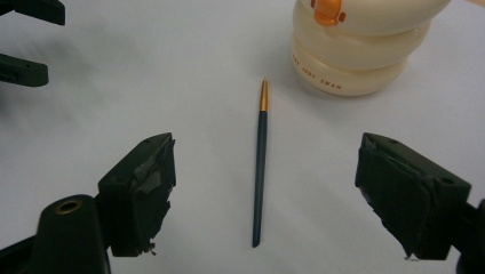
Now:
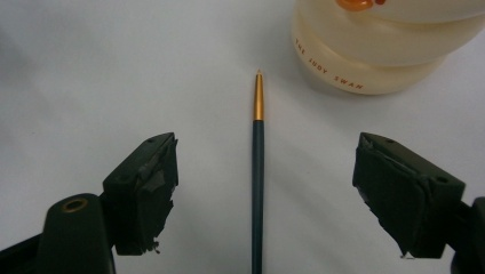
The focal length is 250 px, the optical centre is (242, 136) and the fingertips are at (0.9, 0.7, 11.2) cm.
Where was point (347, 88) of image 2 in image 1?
[331, 90]
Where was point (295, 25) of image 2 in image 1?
[293, 44]
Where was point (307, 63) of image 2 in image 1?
[301, 71]
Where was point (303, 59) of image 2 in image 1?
[298, 69]
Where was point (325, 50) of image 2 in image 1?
[311, 59]
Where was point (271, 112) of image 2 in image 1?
[274, 109]
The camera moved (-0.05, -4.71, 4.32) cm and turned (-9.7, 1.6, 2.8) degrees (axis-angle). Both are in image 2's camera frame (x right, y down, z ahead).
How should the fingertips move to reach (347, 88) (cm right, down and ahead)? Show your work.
Match in image 1: (331, 90)
Lens distortion: small
Corrected for the turn = (331, 90) rotated by (9.7, -1.6, -2.8) degrees = (324, 41)
Disparity in y = 41 - 88 = -47 px
Pixels from centre = 41 - 136 = -95 px
Depth = (focal length × move down - pixels from centre × move ahead) / disparity = (250 × (-4.71) - (-95) × 4.32) / (-47) = (-1177.5 - (-410.4)) / (-47) = -767.1 / (-47) = 16.3 cm
Right of the camera = (x - centre x) × depth / focal length = (347 - 242) × 16.3 / 250 = 6.8 cm
Down from the camera = (y - centre y) × depth / focal length = (88 - 136) × 16.3 / 250 = -3.1 cm
Offset = (right, down, depth) - fingertips = (6.8, -3.1, 16.3) - (0.9, 0.7, 11.2) = (5.9, -3.8, 5.1) cm
Between the fingers? no
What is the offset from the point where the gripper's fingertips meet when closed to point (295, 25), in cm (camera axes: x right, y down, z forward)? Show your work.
Match in image 1: (293, 44)
Lens distortion: small
Corrected for the turn = (293, 44) rotated by (9.7, -1.6, -2.8) degrees = (284, -10)
Disparity in y = -10 - 25 = -35 px
Pixels from centre = -10 - 136 = -146 px
Depth = (focal length × move down - pixels from centre × move ahead) / disparity = (250 × (-4.71) - (-146) × 4.32) / (-35) = (-1177.5 - (-630.72)) / (-35) = -546.78 / (-35) = 15.6 cm
Right of the camera = (x - centre x) × depth / focal length = (295 - 242) × 15.6 / 250 = 3.3 cm
Down from the camera = (y - centre y) × depth / focal length = (25 - 136) × 15.6 / 250 = -6.9 cm
Offset = (right, down, depth) - fingertips = (3.3, -6.9, 15.6) - (0.9, 0.7, 11.2) = (2.4, -7.6, 4.4) cm
Between the fingers? no
